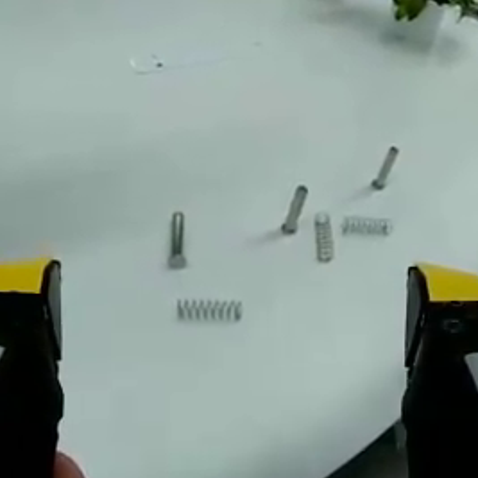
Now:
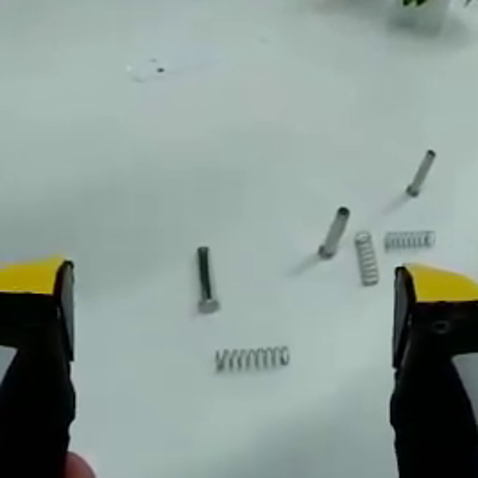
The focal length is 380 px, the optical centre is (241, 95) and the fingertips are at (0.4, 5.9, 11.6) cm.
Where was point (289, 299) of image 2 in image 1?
[251, 265]
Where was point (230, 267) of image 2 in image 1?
[201, 232]
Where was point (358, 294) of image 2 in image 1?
[315, 268]
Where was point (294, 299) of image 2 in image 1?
[256, 265]
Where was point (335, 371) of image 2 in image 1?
[289, 332]
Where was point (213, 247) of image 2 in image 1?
[187, 214]
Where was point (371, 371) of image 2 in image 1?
[319, 335]
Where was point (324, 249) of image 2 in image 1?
[286, 226]
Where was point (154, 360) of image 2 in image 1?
[125, 305]
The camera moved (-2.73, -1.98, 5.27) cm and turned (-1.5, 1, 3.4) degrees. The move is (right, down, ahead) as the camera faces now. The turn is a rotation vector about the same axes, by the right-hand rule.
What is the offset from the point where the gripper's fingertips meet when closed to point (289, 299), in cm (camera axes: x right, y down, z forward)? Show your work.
Same point in image 1: (251, 265)
Lens distortion: too large to triangulate
Depth by eye: about 27.8 cm
Right of the camera: about 3.9 cm
Down from the camera: about 16.8 cm
From the fingertips = (right, down, depth) - fingertips = (3.9, 16.8, 27.8) - (0.4, 5.9, 11.6) = (3.5, 10.9, 16.2) cm
Is that point where the fingertips would close? no
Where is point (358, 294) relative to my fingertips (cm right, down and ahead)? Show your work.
Same point in image 1: (315, 268)
Lens distortion: too large to triangulate
Depth by eye: about 28.2 cm
Right of the camera: about 10.0 cm
Down from the camera: about 17.0 cm
From the fingertips = (right, down, depth) - fingertips = (10.0, 17.0, 28.2) - (0.4, 5.9, 11.6) = (9.6, 11.1, 16.6) cm
Is that point where the fingertips would close? no
